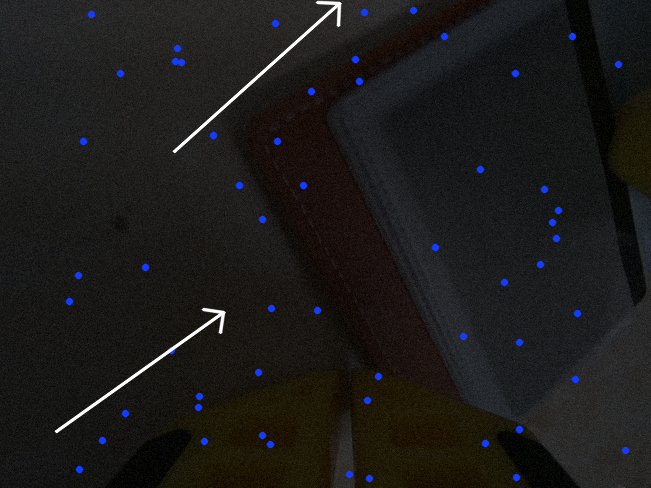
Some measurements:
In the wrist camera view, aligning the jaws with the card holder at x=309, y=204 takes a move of 0.6 centimeters left and 4.4 centimeters up.
